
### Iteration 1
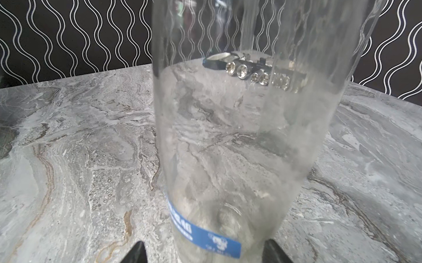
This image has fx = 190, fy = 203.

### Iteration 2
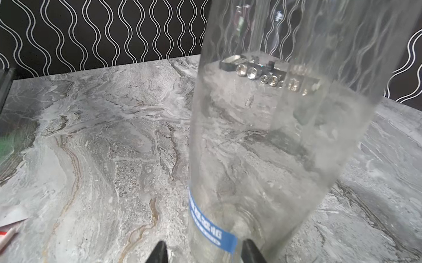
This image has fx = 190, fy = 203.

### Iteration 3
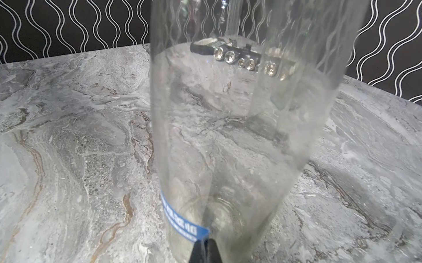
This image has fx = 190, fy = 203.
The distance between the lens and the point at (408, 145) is 300 mm.
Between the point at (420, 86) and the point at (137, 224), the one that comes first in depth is the point at (137, 224).
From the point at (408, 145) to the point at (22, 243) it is 483 mm.
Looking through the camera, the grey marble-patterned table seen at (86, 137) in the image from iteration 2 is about 280 mm away.
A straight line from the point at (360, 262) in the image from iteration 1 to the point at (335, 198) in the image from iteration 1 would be 62 mm long.
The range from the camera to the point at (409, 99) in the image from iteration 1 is 432 mm.
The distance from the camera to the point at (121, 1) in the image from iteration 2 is 505 mm.
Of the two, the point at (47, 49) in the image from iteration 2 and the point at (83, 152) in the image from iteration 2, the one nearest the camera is the point at (83, 152) in the image from iteration 2.
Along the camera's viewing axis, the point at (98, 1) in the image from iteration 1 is 477 mm out.
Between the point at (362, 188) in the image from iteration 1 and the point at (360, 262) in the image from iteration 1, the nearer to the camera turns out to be the point at (360, 262) in the image from iteration 1.
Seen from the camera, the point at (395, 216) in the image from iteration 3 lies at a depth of 205 mm.
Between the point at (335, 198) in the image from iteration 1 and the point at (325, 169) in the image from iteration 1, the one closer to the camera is the point at (335, 198) in the image from iteration 1.
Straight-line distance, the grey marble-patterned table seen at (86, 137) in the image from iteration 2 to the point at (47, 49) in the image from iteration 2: 342 mm.
